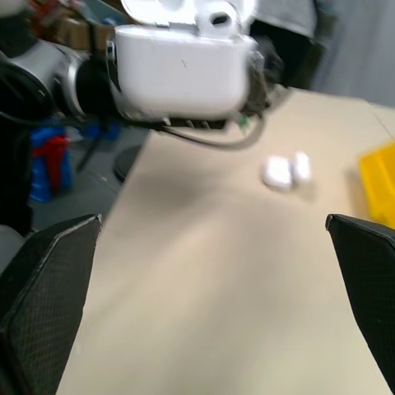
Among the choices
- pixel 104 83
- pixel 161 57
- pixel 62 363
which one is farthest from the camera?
pixel 104 83

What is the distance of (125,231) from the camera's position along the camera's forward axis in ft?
1.00

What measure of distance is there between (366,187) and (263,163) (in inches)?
4.88

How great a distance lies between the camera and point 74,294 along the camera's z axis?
77mm

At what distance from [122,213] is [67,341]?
0.25 metres

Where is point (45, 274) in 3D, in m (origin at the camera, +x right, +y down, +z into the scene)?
(-0.030, 0.015, 0.064)

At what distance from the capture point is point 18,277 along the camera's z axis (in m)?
0.06

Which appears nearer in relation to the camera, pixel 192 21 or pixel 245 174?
pixel 192 21

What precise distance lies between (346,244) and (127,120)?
10.50 inches

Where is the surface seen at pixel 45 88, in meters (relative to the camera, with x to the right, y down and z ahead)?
(-0.140, -0.100, 0.296)

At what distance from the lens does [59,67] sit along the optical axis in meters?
0.31

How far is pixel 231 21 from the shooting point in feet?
0.51

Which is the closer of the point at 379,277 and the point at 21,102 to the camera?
the point at 379,277

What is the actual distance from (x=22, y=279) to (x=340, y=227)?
8.4cm

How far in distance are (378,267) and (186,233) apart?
0.24 m

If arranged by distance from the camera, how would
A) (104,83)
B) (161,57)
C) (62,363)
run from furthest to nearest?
(104,83)
(161,57)
(62,363)

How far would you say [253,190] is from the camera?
1.232ft

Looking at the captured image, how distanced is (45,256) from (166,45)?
0.11 m

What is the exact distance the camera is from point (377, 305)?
74 mm

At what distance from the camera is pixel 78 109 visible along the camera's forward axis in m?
0.31

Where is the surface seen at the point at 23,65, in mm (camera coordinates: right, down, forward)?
(-155, -117, 287)

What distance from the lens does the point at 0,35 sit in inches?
10.77
